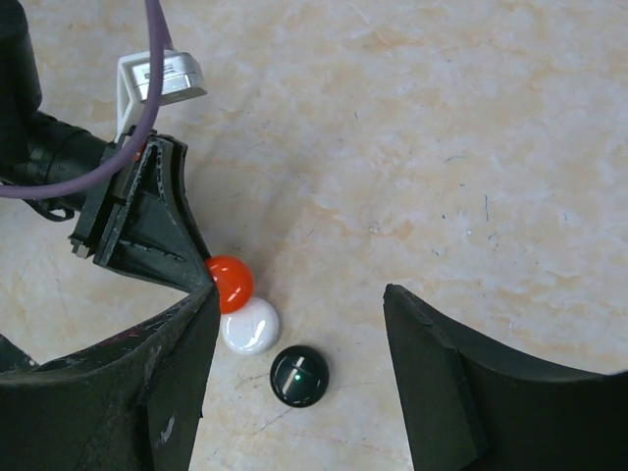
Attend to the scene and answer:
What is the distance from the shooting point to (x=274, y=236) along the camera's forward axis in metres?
0.36

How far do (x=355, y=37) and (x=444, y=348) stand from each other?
0.40m

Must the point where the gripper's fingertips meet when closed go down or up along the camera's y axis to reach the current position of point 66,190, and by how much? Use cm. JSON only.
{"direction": "up", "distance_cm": 4.9}

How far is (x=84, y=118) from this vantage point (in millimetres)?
422

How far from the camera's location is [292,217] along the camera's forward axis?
0.36m

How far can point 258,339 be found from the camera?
31.8 centimetres

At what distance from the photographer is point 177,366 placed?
9.7cm

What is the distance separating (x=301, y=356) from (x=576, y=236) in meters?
0.26

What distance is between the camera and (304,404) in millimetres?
303

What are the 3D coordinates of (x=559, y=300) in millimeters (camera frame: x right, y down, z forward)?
(204, 51, 316)

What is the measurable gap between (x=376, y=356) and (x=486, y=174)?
0.632ft

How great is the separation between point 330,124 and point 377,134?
4.8 centimetres

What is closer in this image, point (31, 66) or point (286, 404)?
point (31, 66)

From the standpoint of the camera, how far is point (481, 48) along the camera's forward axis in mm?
385

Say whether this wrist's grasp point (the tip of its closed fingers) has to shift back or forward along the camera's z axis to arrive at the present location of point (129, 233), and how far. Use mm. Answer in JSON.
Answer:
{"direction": "forward", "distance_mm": 120}

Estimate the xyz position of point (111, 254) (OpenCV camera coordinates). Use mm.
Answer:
(-141, 11, 267)

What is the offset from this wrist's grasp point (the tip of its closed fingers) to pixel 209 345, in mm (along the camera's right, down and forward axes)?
(-32, 17, -18)

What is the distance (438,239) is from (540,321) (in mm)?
105

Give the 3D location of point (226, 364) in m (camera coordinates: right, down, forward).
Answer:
(-0.077, 0.110, 0.335)

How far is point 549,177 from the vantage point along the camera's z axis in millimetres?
343

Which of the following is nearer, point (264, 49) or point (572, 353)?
point (572, 353)

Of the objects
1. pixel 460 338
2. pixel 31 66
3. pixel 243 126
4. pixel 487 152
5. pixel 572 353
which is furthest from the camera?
pixel 243 126

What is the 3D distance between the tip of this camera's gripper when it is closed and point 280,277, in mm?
203

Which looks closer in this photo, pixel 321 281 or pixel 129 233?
pixel 129 233

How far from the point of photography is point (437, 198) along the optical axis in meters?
0.35

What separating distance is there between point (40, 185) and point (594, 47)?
1.595 ft

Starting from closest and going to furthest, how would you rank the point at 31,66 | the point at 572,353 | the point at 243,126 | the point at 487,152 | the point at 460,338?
the point at 460,338, the point at 31,66, the point at 572,353, the point at 487,152, the point at 243,126
